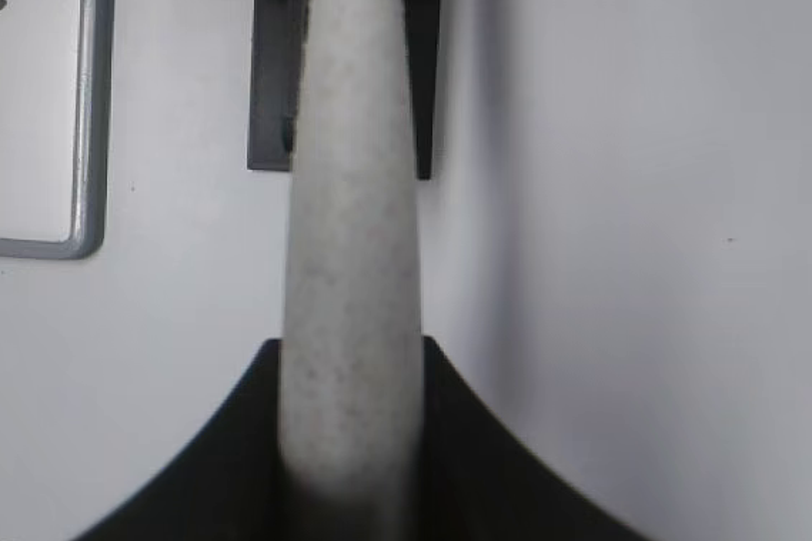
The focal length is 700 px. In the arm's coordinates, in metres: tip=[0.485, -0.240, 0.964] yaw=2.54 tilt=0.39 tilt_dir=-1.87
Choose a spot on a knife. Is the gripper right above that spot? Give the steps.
Knife: pixel (347, 186)
Spot straight below the gripper: (351, 393)
Gap right in the image ≈ 0.004 m
Gap up in the image ≈ 0.035 m
Image right, in the arm's axes = (cos(yaw), sin(yaw)) = (cos(2.54), sin(2.54)) = (-0.824, 0.566)
Image up, in the arm's axes = (-sin(yaw), cos(yaw)) = (-0.566, -0.824)
Move = gap right · image right + gap up · image up = 0.004 · (-0.824, 0.566) + 0.035 · (-0.566, -0.824) = (-0.023, -0.027) m
New position = tip + move = (0.485, -0.240) + (-0.023, -0.027) = (0.462, -0.267) m
Length of the move = √((-0.023)² + (-0.027)²) = 0.035 m
Lined up (within 0.02 m)? 0.035 ≥ 0.02, so no
